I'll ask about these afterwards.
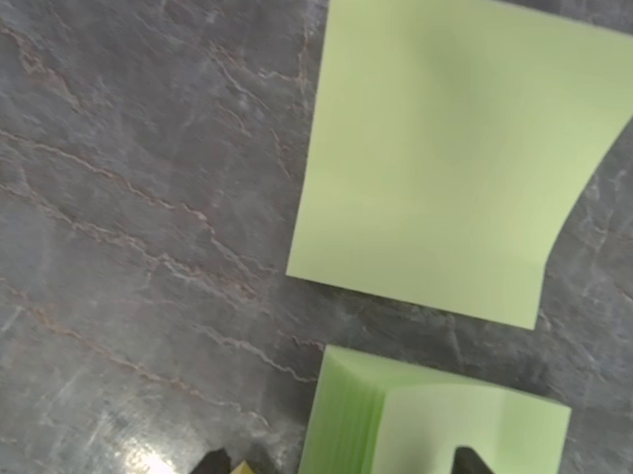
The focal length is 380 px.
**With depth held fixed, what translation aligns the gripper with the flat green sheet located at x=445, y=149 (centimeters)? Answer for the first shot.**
3.2 centimeters to the right; 6.5 centimeters up

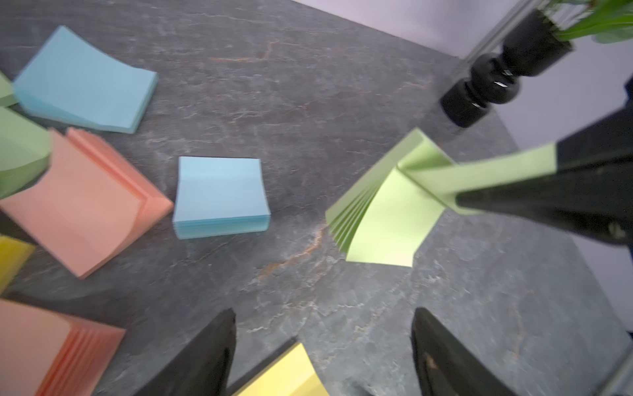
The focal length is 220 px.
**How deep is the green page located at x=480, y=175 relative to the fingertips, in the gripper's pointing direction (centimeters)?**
roughly 3.2 centimeters

